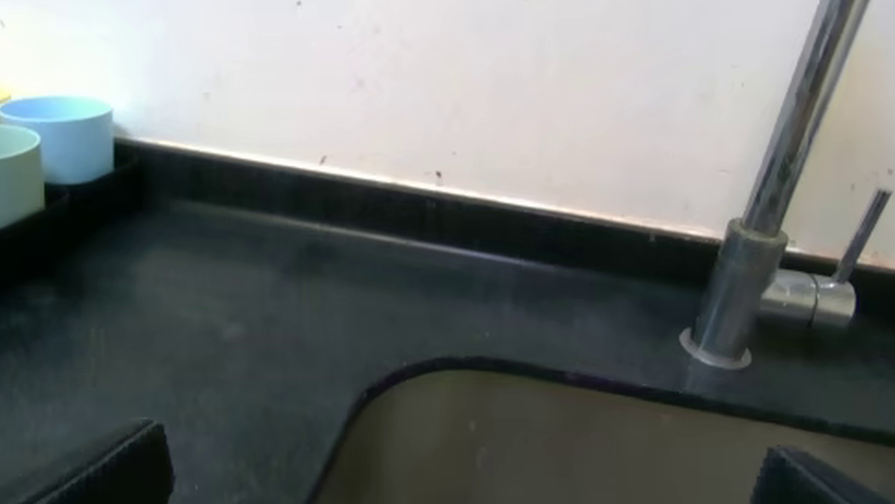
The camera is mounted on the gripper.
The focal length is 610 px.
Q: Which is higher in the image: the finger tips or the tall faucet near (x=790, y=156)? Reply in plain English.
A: In the image, the tall faucet near (x=790, y=156) appears higher than the finger tips.
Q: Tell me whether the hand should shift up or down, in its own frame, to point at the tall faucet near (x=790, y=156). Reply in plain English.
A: To aim directly at the tall faucet near (x=790, y=156), the end effector must shift, in its own frame, down.
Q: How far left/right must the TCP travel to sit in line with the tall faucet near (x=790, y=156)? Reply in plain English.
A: The TCP must translate sideways to align with the tall faucet near (x=790, y=156), by 18.9 cm to the right.
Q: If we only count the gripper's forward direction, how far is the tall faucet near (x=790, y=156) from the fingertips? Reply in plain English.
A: To be level with the tall faucet near (x=790, y=156), the gripper must still advance 27.5 cm.
